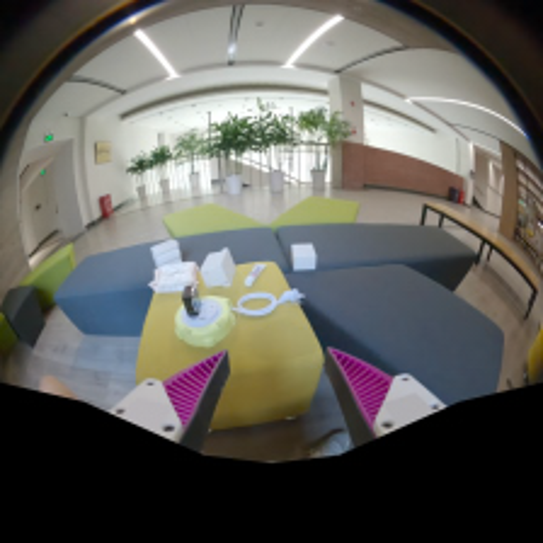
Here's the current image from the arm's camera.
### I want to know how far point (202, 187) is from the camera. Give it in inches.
approx. 201.9 inches

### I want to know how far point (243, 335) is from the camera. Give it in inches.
approx. 17.5 inches

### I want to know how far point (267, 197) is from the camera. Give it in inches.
approx. 142.5 inches

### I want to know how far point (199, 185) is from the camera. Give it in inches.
approx. 199.0 inches

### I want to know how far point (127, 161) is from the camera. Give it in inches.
approx. 172.8 inches

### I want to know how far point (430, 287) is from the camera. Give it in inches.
approx. 24.2 inches

